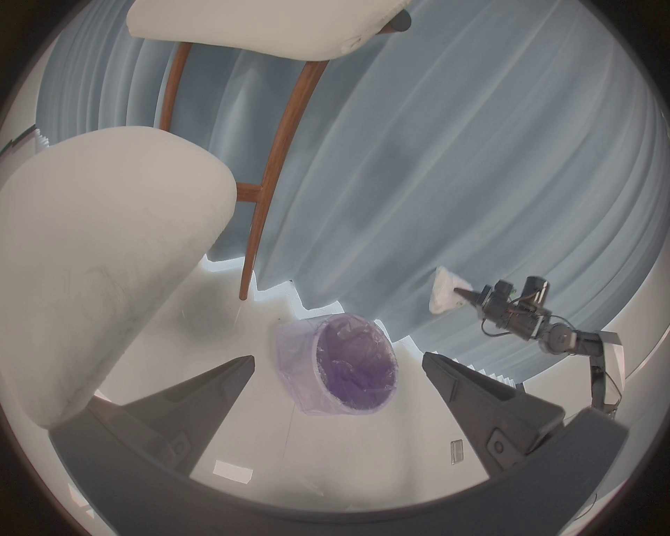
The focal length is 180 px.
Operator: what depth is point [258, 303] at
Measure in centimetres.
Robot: 58.7
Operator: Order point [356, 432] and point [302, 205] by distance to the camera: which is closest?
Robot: point [302, 205]
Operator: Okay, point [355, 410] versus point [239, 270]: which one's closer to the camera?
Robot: point [355, 410]
